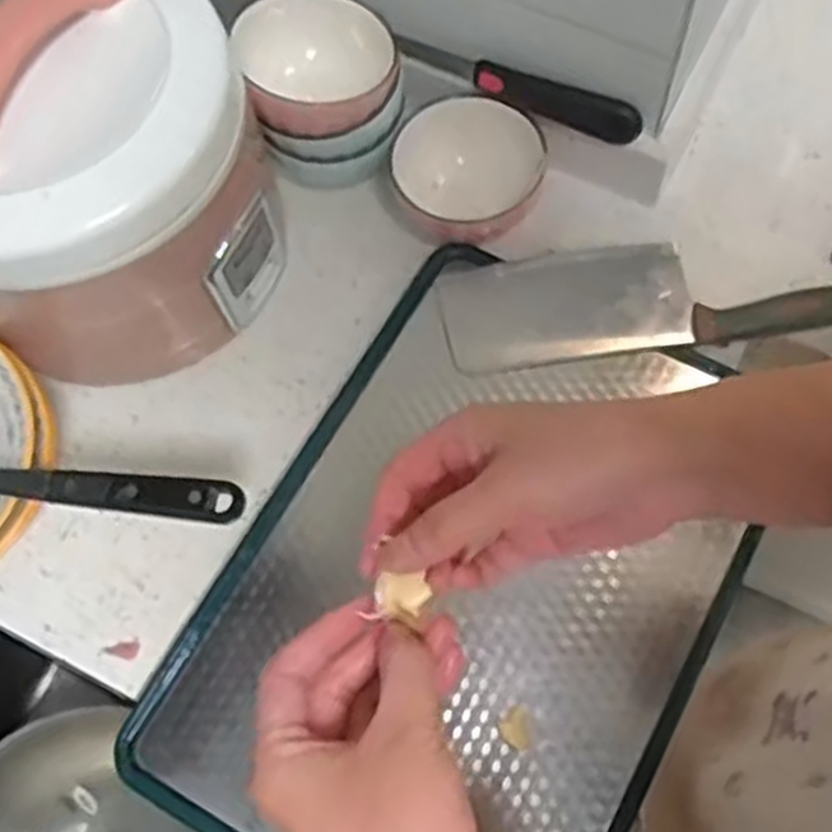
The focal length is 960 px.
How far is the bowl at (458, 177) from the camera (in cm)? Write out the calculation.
Opposite edges: (388, 166), (547, 166)
Real size ≈ 12.0 cm
Apparent size = 547 − 388 = 159 px
Depth = focal length × real size ÷ apparent size = 960 × 12.0 ÷ 159 = 72.5 cm
